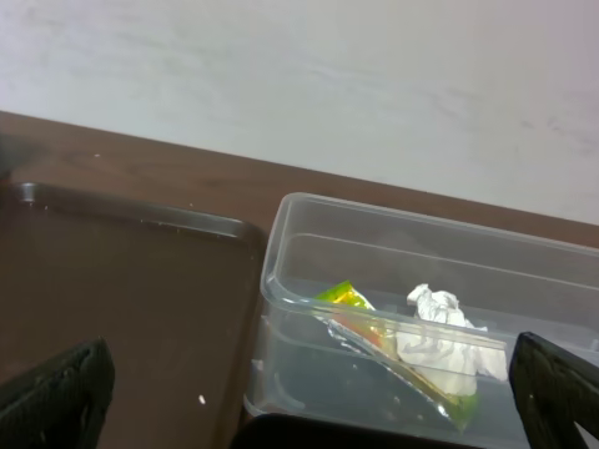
Give the 3D distance separating the spot at pixel column 200, row 324 and the tub at column 307, row 270. In cm, please. Digits only. 9.9
Give the 3D distance separating the spot at pixel column 322, row 398 and the spot at pixel column 112, row 328. In cm, please. Digits only. 16.1
Give the 3D distance separating the spot at pixel column 187, row 76 and the spot at pixel column 446, row 369. In cm, please. Digits only. 49.3
